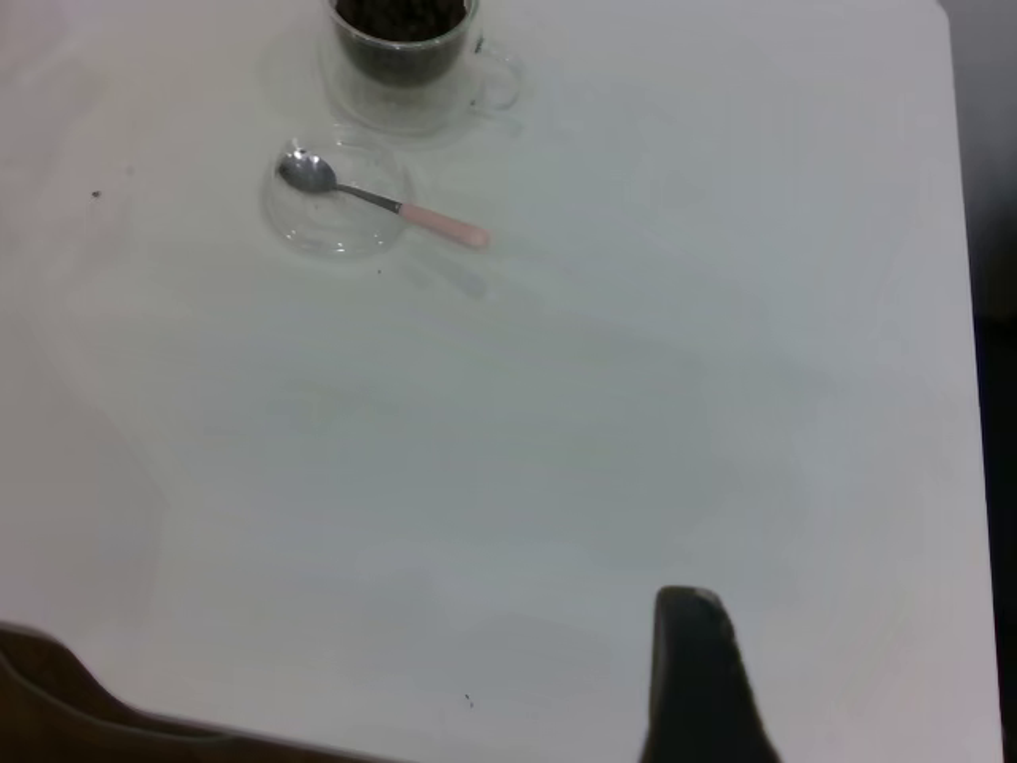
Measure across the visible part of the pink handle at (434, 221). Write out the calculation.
Real size ≈ 5.6 cm
Endpoints: (400, 209), (488, 242)
Size in pixels = √((488 − 400)² + (242 − 209)²) = 94 px
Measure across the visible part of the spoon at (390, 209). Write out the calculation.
Real size ≈ 12.7 cm
Endpoints: (280, 160), (476, 247)
Size in pixels = √((476 − 280)² + (247 − 160)²) = 214 px
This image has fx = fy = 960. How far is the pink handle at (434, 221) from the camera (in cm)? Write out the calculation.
Depth = focal length × real size / size in pixels = 960 × 5.6 / 94 = 57.2 cm
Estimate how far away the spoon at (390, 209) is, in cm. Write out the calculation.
Depth = focal length × real size / size in pixels = 960 × 12.7 / 214 = 57.0 cm
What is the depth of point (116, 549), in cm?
46.1
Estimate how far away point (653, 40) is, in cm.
65.7
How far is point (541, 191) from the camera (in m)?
0.588
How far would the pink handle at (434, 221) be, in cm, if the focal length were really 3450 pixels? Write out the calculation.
Depth = focal length × real size / size in pixels = 3450 × 5.6 / 94 = 205.5 cm
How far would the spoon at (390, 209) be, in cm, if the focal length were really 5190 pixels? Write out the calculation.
Depth = focal length × real size / size in pixels = 5190 × 12.7 / 214 = 308.0 cm
